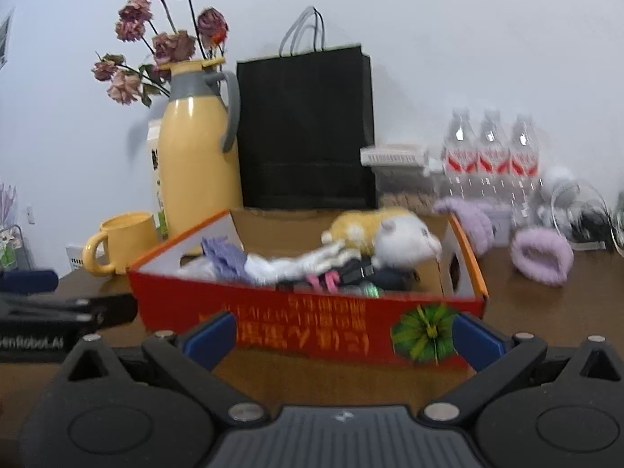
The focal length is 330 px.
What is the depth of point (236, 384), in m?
0.237
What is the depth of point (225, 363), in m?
0.260
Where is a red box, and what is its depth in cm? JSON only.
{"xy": [398, 327], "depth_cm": 24.1}
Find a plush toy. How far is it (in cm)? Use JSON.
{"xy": [406, 242], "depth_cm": 29.5}
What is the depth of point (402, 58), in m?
0.580
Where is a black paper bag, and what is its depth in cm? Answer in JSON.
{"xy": [306, 107], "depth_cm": 55.2}
